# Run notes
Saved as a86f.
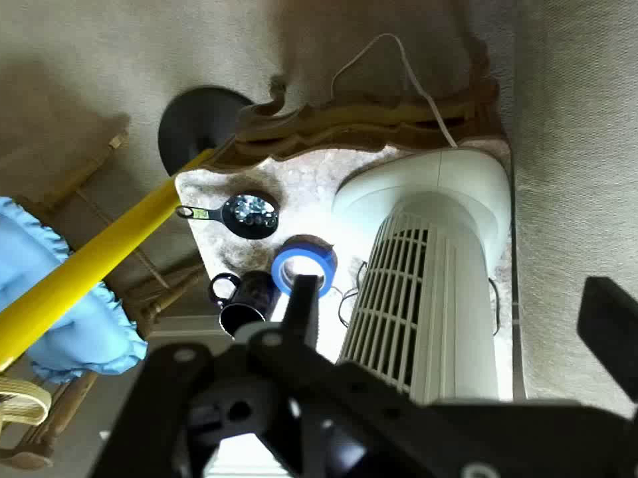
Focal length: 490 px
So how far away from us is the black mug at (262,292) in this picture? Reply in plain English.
The black mug at (262,292) appears at a camera distance of 83.3cm.
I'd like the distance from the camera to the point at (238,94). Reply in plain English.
The point at (238,94) lies at roughly 130.8cm from the camera.
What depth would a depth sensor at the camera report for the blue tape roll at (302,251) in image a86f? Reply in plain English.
By my estimate, the blue tape roll at (302,251) in image a86f is 80.7cm from the camera.
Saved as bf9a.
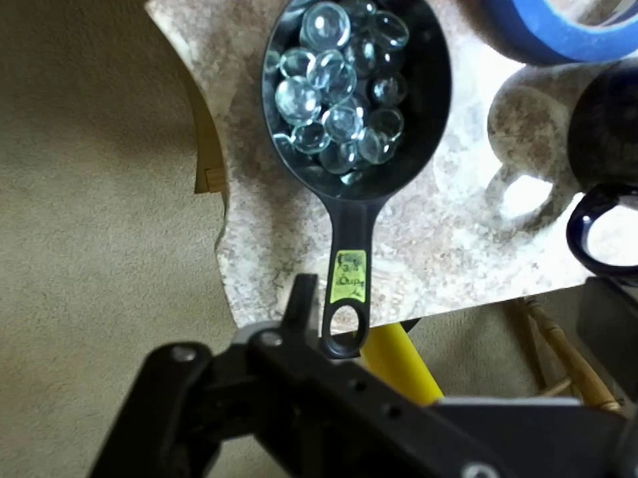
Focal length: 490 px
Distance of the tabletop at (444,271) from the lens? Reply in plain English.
Looking through the camera, the tabletop at (444,271) is about 27.5cm away.
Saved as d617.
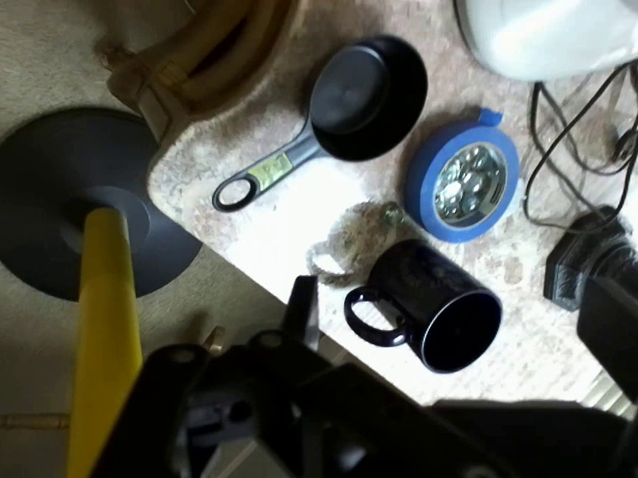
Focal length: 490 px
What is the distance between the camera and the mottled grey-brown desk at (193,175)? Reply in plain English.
Measured from the camera, the mottled grey-brown desk at (193,175) is 34.8cm away.
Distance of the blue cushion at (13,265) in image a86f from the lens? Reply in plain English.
The distance between the lens and the blue cushion at (13,265) in image a86f is 113.7cm.
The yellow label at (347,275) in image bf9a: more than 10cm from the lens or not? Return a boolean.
True
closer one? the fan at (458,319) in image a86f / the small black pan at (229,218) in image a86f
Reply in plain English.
Out of the fan at (458,319) in image a86f and the small black pan at (229,218) in image a86f, closest to the camera is the fan.
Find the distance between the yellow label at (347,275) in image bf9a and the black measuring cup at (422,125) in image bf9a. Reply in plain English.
Between the yellow label at (347,275) in image bf9a and the black measuring cup at (422,125) in image bf9a, the distance is 7.9cm.
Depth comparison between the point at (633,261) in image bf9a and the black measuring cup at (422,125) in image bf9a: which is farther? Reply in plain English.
Between the point at (633,261) in image bf9a and the black measuring cup at (422,125) in image bf9a, the greater distance from the camera belongs to the point at (633,261) in image bf9a.
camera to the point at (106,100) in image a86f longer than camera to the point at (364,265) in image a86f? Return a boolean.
True
